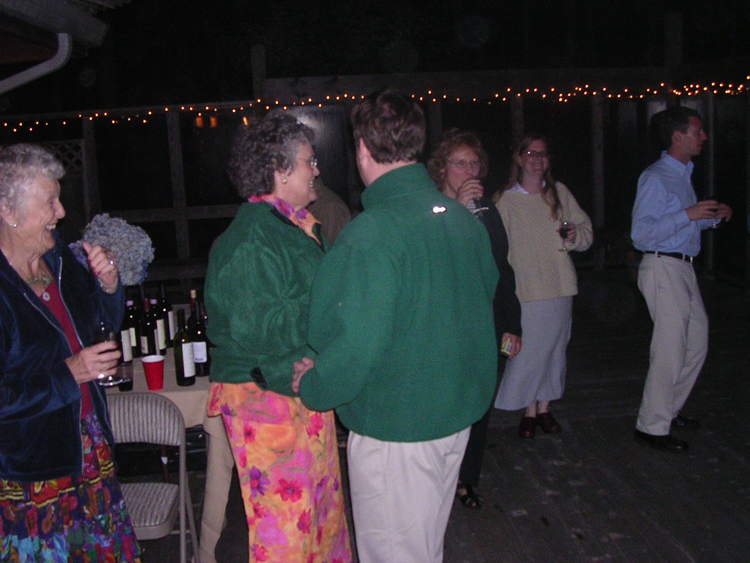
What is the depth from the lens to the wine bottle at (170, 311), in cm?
408.2
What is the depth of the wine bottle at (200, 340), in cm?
340.2
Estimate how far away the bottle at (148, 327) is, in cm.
380.3
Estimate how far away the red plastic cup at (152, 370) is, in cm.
322.3
